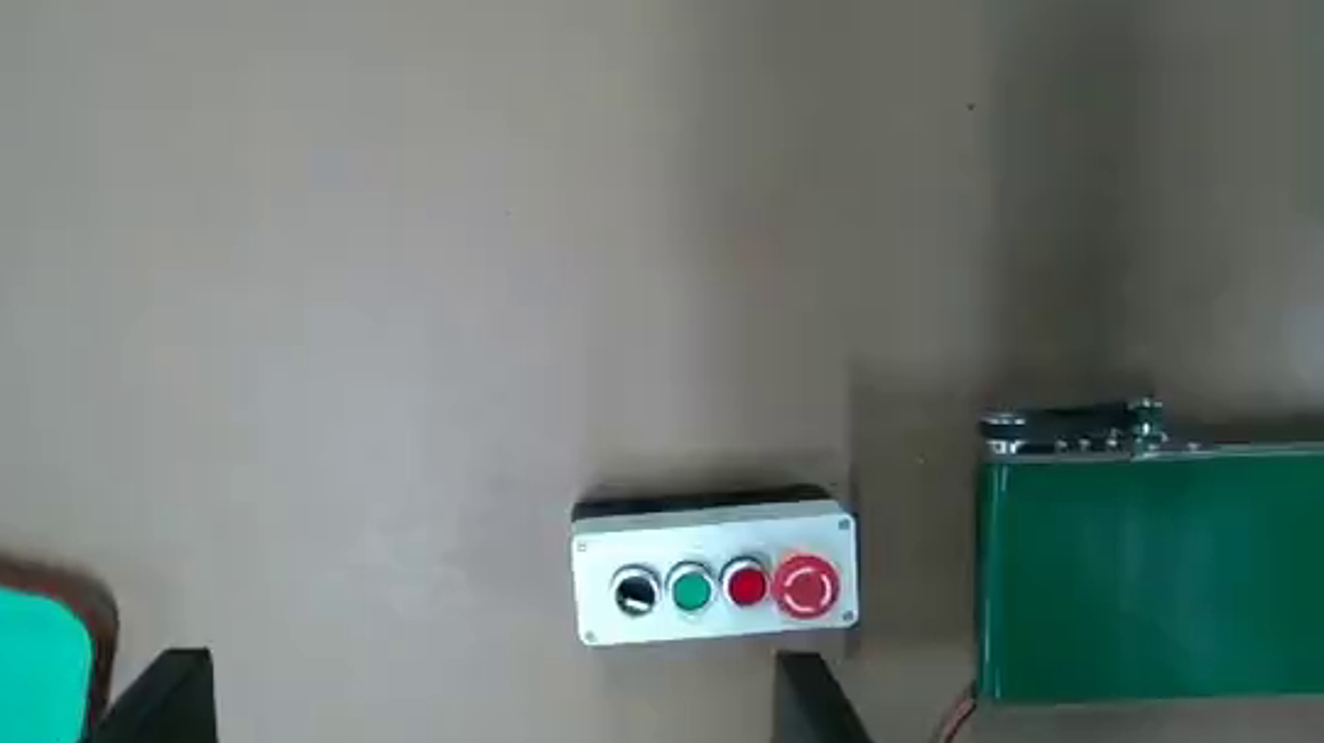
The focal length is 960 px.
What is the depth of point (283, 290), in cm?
62.5
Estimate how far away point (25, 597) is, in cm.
62.6
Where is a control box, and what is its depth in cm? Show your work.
Position in the image: (717, 570)
Opposite edges: (573, 570), (859, 552)
Size in the image = sqrt((859 - 573)**2 + (570 - 552)**2) = 287 px
Real size ~ 17.2 cm
Depth = focal length * real size / size in the image = 960 * 17.2 / 287 = 57.5 cm
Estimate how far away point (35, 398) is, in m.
0.640
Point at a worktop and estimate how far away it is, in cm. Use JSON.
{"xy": [501, 126], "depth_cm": 60.7}
